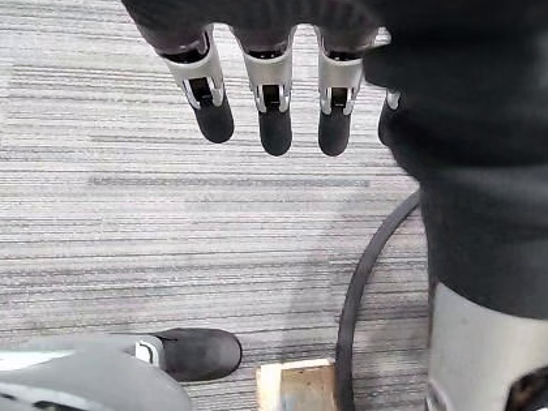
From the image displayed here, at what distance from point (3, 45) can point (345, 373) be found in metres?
0.719

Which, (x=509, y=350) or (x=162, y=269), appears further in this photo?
(x=162, y=269)

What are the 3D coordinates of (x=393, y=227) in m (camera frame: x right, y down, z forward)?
(0.188, 0.034, 0.602)

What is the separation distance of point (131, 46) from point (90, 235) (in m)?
0.324

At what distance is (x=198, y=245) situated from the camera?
584mm

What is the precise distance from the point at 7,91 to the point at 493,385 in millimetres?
762

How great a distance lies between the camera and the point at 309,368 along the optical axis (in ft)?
1.704

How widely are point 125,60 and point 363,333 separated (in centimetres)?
57.0

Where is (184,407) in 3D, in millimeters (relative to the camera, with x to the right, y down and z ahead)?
(-46, 104, 199)

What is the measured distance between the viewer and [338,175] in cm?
63.6

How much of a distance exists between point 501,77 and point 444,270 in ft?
0.113

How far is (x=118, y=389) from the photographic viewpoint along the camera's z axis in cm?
16.5

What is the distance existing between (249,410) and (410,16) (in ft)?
1.756

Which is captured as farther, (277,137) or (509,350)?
(277,137)

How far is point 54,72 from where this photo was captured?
675 millimetres

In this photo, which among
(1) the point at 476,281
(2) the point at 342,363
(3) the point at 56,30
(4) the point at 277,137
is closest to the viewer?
(1) the point at 476,281

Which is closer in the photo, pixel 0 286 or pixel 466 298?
pixel 466 298

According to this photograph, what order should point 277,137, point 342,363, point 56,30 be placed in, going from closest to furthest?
point 277,137 < point 342,363 < point 56,30

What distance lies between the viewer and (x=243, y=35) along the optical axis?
13.0 centimetres

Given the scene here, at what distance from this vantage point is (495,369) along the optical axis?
6.7cm

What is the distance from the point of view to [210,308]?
0.552 m

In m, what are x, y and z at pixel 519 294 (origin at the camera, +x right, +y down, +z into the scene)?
(0.040, 0.014, 0.060)

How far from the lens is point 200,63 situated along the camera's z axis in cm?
14.7
